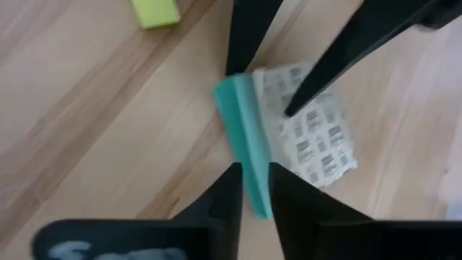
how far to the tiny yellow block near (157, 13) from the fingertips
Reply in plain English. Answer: My estimate: 3.6 inches.
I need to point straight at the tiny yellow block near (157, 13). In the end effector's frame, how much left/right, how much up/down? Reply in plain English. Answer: It's 1.9 inches left and 2.8 inches up in the gripper's frame.
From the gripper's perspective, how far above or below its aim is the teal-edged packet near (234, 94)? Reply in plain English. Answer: Roughly 1.2 inches up.
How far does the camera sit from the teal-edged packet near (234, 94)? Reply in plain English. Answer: Somewhere near 4.8 inches.
